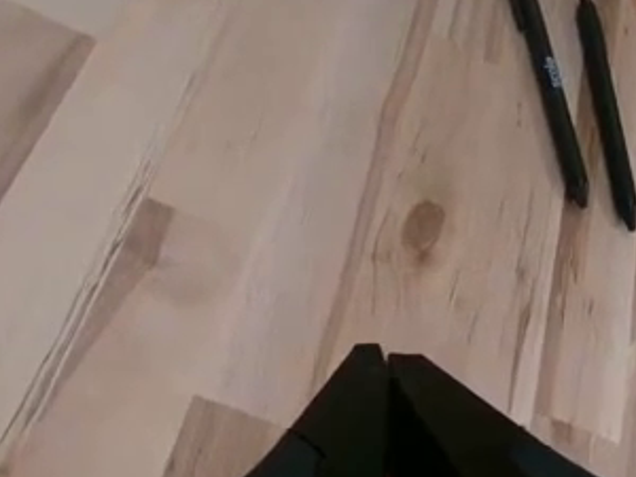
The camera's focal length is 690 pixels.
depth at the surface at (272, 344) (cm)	25.5
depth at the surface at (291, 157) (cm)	28.9
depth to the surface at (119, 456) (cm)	22.4
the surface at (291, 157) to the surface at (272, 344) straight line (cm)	8.1
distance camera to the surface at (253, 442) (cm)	23.9
